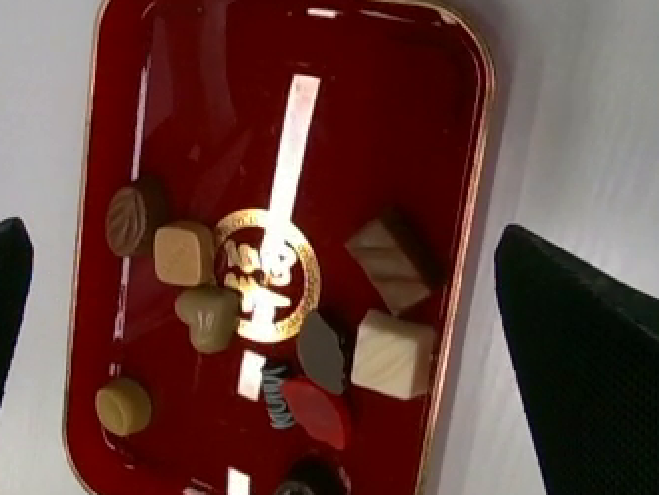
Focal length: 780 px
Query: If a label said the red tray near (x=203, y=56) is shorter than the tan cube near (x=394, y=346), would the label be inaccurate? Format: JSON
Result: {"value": "yes"}
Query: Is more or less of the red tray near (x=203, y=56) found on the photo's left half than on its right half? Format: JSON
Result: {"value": "more"}
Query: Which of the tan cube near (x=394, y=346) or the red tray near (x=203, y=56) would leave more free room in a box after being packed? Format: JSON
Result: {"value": "the tan cube"}
